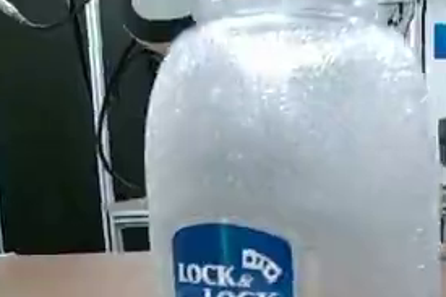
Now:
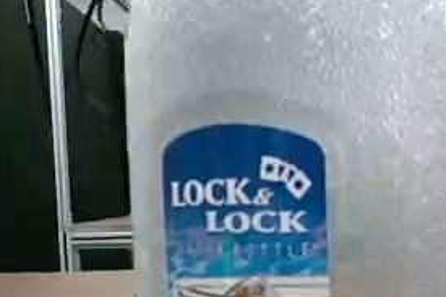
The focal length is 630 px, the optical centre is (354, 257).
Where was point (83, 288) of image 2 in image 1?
[124, 269]
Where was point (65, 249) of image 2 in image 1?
[109, 227]
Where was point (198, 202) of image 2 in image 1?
[197, 280]
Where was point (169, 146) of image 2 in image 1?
[176, 236]
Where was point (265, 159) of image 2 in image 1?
[246, 252]
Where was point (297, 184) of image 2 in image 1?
[270, 272]
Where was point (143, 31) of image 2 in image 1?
[153, 139]
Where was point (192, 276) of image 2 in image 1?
out of view
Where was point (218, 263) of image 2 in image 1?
out of view
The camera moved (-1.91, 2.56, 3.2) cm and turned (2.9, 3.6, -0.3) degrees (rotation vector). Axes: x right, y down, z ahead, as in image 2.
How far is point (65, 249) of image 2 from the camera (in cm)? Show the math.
Same point in image 1: (109, 227)
Lens distortion: small
With the camera's turn undone = (109, 227) rotated by (-2.9, -3.6, 0.3) degrees = (63, 257)
Shift in y = 257 - 249 = 8 px, too small to triangulate
Estimated depth ≈ 191.8 cm
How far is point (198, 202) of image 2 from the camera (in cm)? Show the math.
Same point in image 1: (197, 280)
Lens distortion: small
With the camera's turn undone = (197, 280) rotated by (-2.9, -3.6, 0.3) degrees = (153, 312)
Shift in y = 312 - 202 = 110 px
Pixels from centre = 312 - 257 = 55 px
Depth = (focal length · move down - pixels from centre · move ahead) / shift = (630 · 2.56 - 55 · 3.2) / 110 = (1612.8 - 176) / 110 = 1436.8 / 110 = 13.1 cm
